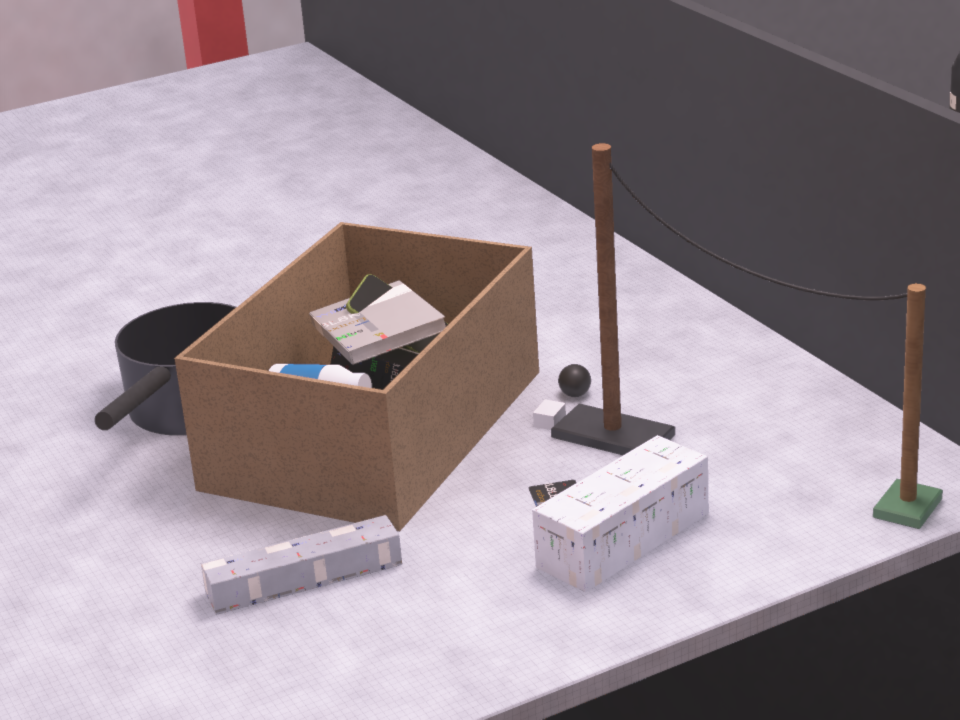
From the viewpoint of this photo, the book at (378, 324) is 2.24 meters away.
The camera's distance to the surface at (411, 292) comes out to 2.32 meters.
The z-distance from the camera to the block at (548, 414) is 2.28 meters.
The distance between the lens and the box at (620, 512) is 1.99 meters.
In the comparison between the surface at (386, 152) and the surface at (273, 314), the closer to the camera is the surface at (273, 314).
The depth of the surface at (867, 101) is 2.16 meters.
From where the picture was taken, the surface at (932, 206) is about 2.11 meters away.
Seen from the camera, the surface at (637, 491) lies at a depth of 2.01 meters.
